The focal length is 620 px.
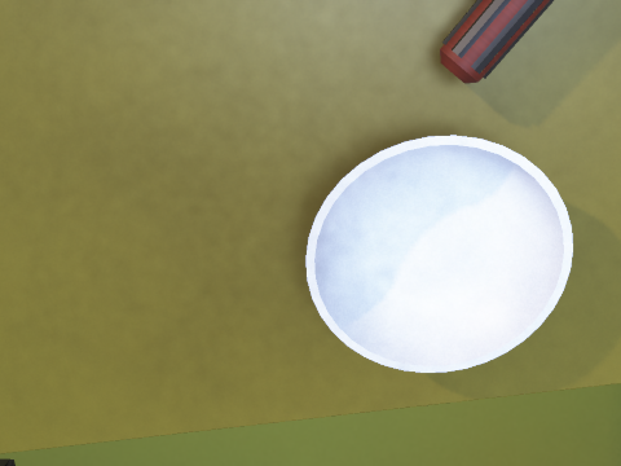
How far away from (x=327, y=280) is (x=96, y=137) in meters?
0.10

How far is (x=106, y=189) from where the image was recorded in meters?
0.23

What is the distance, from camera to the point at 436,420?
3.491 ft

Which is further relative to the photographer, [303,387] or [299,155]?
[303,387]

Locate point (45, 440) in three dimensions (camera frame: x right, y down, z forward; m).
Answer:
(-0.119, 0.094, 0.280)

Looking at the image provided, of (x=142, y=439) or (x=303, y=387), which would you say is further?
(x=142, y=439)

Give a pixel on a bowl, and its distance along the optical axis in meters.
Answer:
(439, 254), 0.232 meters

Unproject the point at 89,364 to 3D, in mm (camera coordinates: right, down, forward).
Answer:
(-93, 55, 262)

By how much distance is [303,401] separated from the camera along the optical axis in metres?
0.27

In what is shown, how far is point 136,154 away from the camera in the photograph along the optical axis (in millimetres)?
224

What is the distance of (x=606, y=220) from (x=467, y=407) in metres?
0.89

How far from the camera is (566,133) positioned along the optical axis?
0.709 feet

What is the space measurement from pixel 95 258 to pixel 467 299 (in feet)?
0.48

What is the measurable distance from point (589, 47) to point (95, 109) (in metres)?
0.17

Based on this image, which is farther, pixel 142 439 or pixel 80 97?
pixel 142 439

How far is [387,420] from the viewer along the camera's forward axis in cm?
106.7

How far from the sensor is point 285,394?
266 millimetres

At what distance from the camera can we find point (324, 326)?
25.1 centimetres
